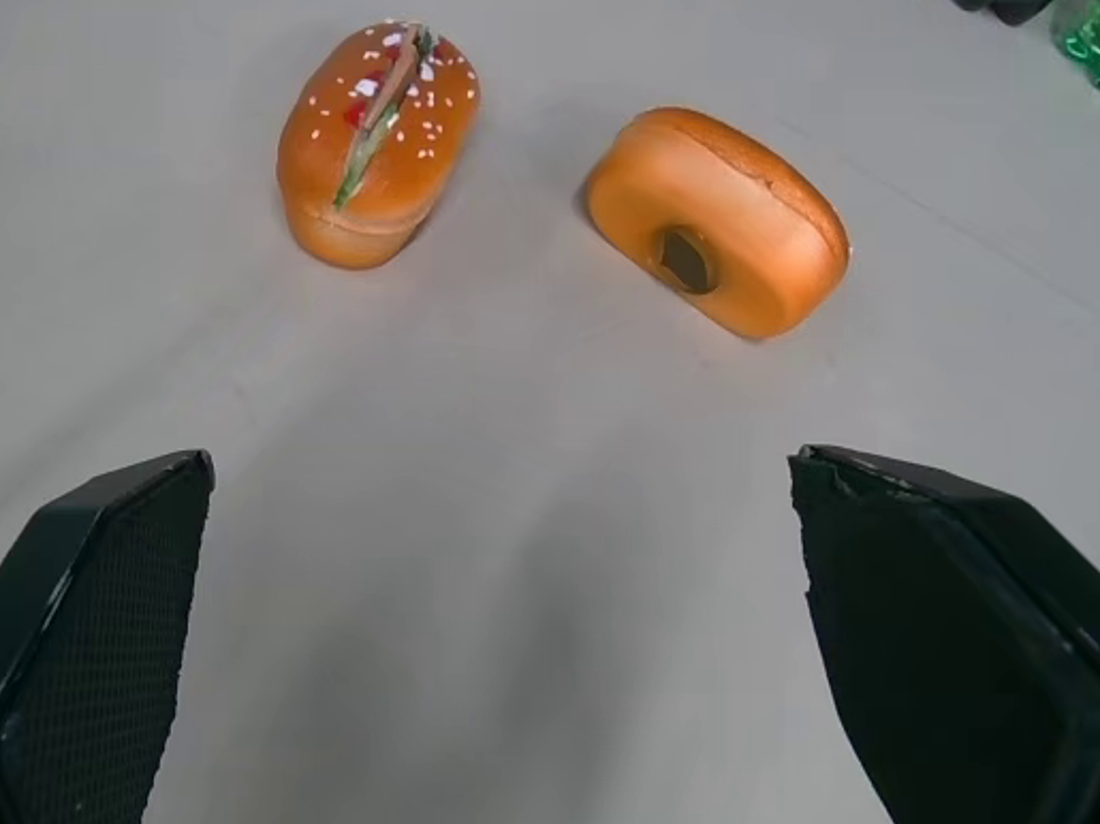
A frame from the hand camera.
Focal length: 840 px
1. For my lab report, what is the width of the orange snack at (686, 195)? I need it in inches. Tell me briefly.
Just about 1.8 inches.
2. How long do you think the orange snack at (686, 195) is? I need it in inches. Tell me briefly.
Around 3.0 inches, longest side.
3. what depth is the orange snack at (686, 195) at
I need it in inches. Tell me briefly.
Around 9.7 inches.
